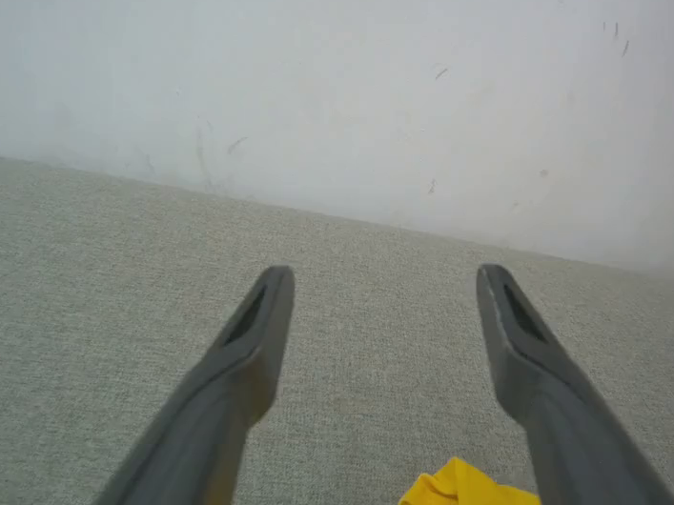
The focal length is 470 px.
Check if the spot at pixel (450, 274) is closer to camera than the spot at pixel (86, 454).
nope

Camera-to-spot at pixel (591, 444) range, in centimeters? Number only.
6.3

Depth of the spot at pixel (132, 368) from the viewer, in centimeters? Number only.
25.1

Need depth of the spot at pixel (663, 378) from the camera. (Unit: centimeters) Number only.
30.4

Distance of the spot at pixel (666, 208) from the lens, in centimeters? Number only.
54.7

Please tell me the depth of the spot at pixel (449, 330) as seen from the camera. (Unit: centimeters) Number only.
31.2

